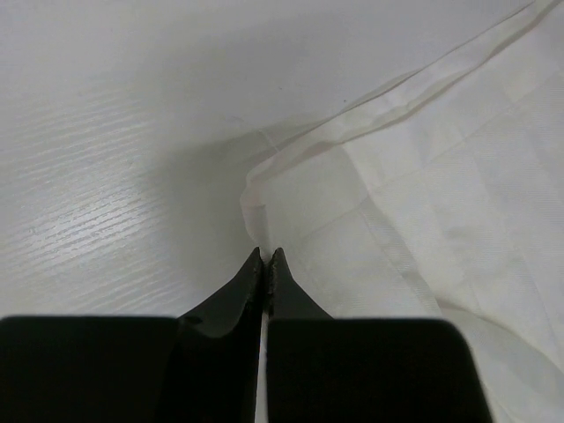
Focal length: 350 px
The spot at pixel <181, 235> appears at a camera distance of 18.6 centimeters.
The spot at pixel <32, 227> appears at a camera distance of 16.8 centimeters.
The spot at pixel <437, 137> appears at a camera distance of 21.0 centimeters.
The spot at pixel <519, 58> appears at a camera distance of 21.5 centimeters.
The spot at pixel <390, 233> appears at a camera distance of 21.4 centimeters.
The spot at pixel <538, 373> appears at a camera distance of 26.2 centimeters.
